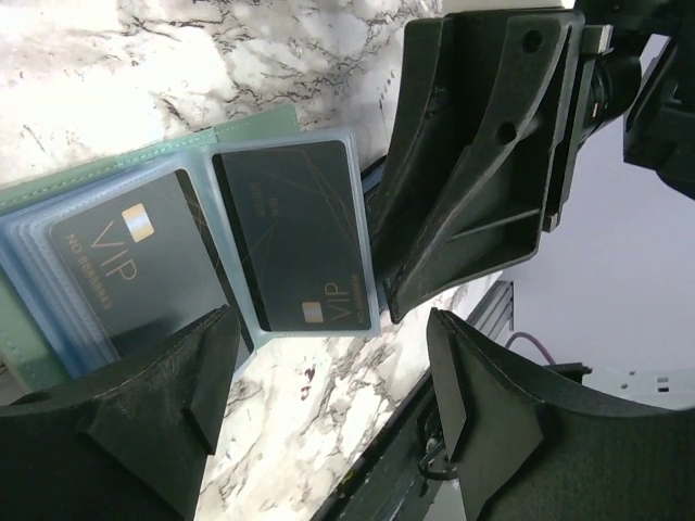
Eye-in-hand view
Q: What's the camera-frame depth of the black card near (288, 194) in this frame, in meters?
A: Roughly 0.167 meters.
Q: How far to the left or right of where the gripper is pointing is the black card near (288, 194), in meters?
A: Something like 0.018 meters left.
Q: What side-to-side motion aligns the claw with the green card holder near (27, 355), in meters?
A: It's 0.085 meters left.
